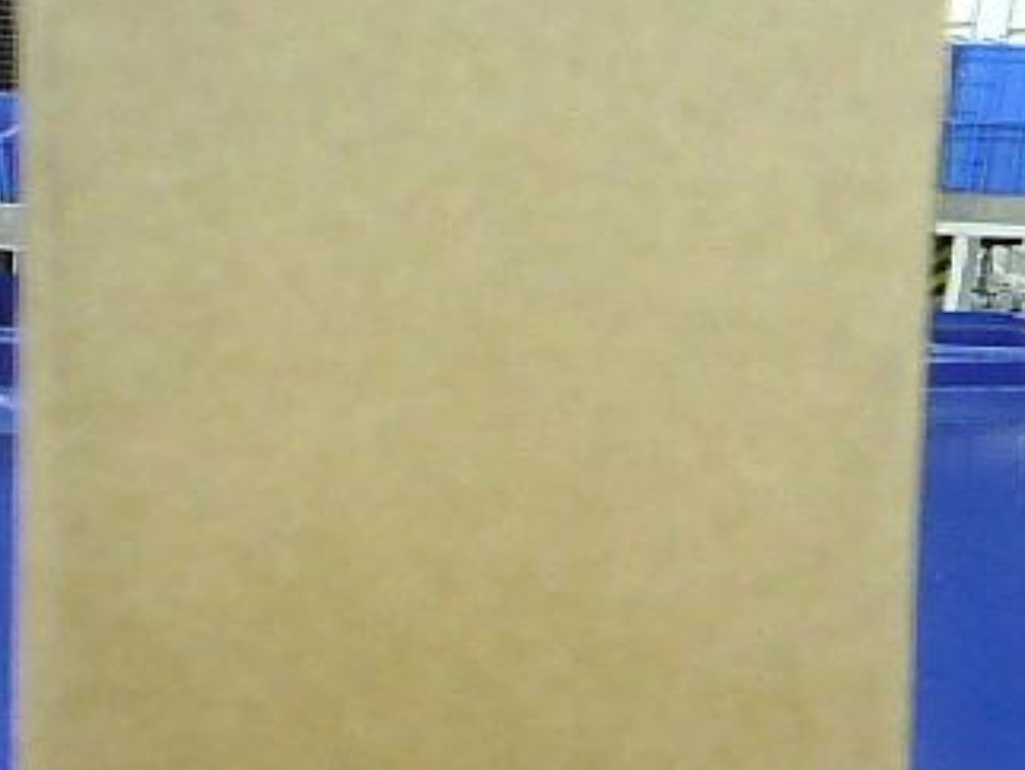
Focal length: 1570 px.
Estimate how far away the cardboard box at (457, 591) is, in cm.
8.2
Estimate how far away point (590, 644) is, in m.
0.083
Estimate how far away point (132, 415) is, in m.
0.082
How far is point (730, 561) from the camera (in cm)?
8.3
